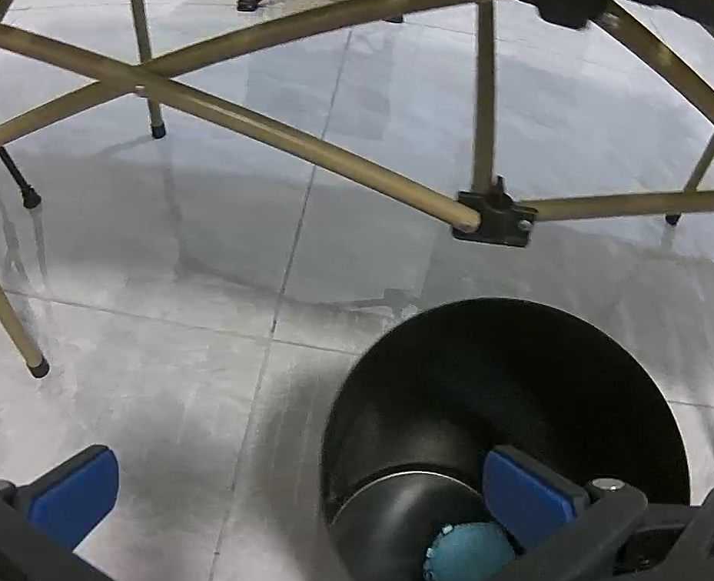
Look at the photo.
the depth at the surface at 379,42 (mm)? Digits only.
1067
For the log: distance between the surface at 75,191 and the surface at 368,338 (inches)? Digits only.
18.8
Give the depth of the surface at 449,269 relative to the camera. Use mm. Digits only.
728
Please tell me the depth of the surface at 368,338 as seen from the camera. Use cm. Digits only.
65.4
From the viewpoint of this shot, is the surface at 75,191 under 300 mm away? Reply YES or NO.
NO.
